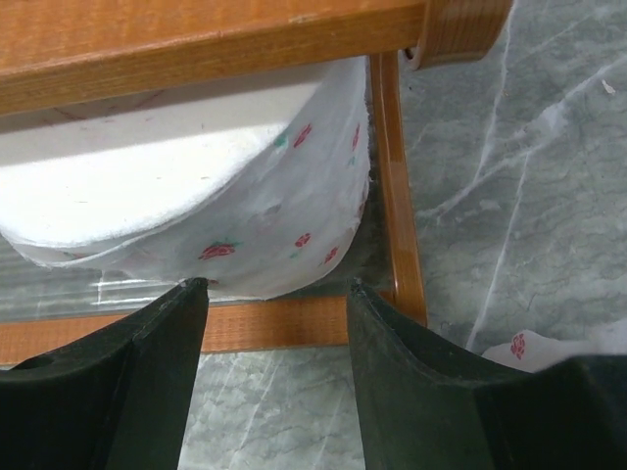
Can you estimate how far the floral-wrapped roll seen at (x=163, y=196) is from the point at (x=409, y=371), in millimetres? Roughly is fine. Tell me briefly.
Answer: Around 58 mm, point to point.
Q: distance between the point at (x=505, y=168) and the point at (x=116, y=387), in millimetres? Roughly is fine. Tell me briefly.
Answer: I'd say 199 mm.
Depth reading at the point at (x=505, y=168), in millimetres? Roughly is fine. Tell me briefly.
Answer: Looks like 212 mm.
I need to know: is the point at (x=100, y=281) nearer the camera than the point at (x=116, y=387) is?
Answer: No.
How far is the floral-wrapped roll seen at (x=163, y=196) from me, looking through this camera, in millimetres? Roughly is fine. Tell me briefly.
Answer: The camera is 86 mm from the floral-wrapped roll seen at (x=163, y=196).
